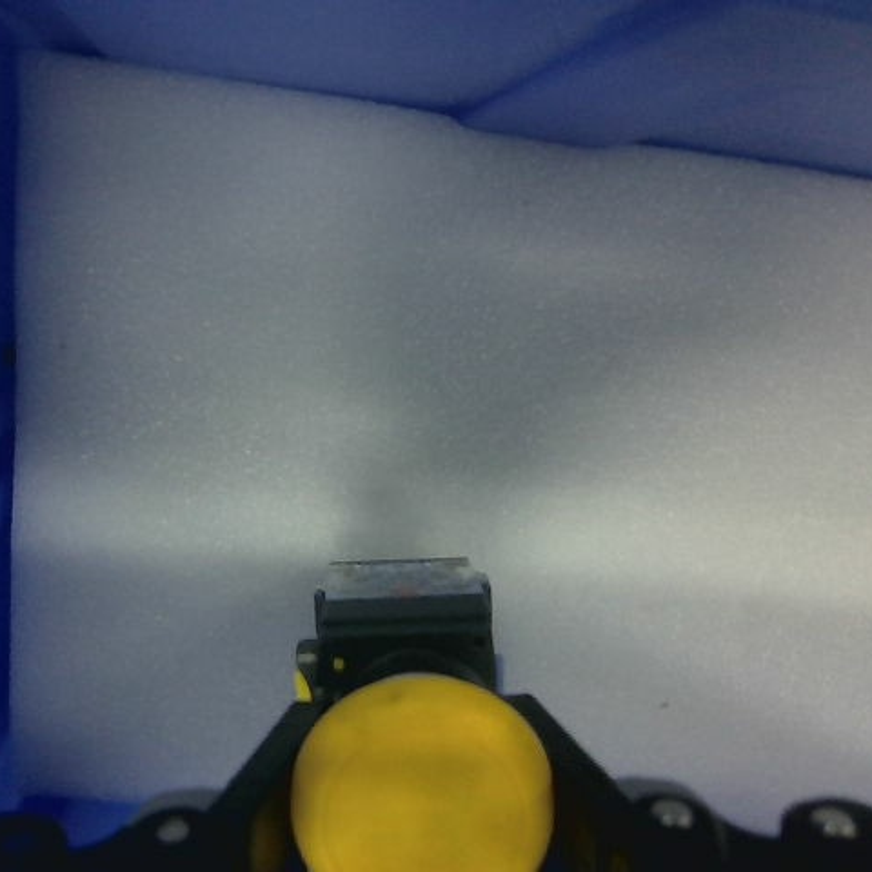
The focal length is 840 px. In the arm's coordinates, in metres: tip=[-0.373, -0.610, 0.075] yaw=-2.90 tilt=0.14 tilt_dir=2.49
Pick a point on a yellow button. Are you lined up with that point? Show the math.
Yellow button: pixel (422, 772)
Where the gripper would land: (377, 628)
Error right in the image ≈ -0.005 m, after correcting for the viewing angle (in raw pixels, the point is right of the landing spot)
Error up in the image ≈ 0.022 m, after correcting for the viewing angle (in raw pixels, the point is below the landing spot)
Image right, in the arm's axes = (cos(yaw), sin(yaw)) = (cos(-2.90), sin(-2.90)) = (-0.971, -0.239)
Image up, in the arm's axes = (-sin(yaw), cos(yaw)) = (0.239, -0.971)
Move = error right × image right + error up × image up = -0.005 × (-0.971, -0.239) + 0.022 × (0.239, -0.971) = (0.010, -0.020) m
Target = tip + move = (-0.373, -0.610) + (0.010, -0.020) = (-0.363, -0.630) m
Distance to move = √(0.010² + (-0.020)²) = 0.022 m
Lined up (within 0.02 m)? 0.022 ≥ 0.02, so no
